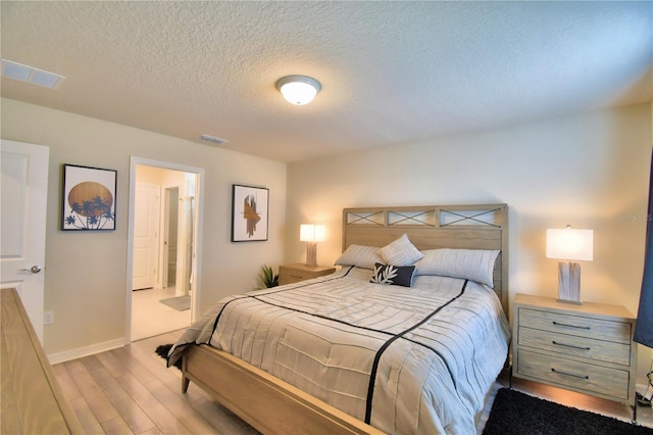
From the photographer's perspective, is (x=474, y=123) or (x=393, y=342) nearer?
(x=393, y=342)

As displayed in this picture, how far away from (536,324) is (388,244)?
1.70 m

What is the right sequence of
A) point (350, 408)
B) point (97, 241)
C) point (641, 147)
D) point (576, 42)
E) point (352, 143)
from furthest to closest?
point (352, 143), point (97, 241), point (641, 147), point (576, 42), point (350, 408)

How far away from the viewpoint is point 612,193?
8.70ft

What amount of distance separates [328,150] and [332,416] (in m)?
3.41

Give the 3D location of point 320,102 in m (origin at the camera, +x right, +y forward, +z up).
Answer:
(-0.05, 2.62, 1.01)

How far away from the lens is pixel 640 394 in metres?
2.41

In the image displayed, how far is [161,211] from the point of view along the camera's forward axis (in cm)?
611

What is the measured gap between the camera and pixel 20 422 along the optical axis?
0.60 meters

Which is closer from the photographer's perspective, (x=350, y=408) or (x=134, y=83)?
(x=350, y=408)

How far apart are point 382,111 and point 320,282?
6.01 ft

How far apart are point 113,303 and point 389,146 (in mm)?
3767

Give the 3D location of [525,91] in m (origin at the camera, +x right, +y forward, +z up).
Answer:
(1.58, 2.37, 1.00)

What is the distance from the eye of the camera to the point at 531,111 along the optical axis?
9.05 feet

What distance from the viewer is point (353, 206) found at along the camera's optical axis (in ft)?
14.4

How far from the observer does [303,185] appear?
4988 millimetres

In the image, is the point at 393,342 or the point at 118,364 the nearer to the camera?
the point at 393,342

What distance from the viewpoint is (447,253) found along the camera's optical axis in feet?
10.3

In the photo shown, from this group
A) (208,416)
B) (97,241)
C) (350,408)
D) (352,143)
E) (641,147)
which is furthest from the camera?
(352,143)

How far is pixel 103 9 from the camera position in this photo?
1.54 meters

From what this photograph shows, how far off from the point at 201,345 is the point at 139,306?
10.7 feet

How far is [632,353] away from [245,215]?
14.2ft

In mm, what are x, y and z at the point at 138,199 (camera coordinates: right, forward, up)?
(-3704, 5871, 351)
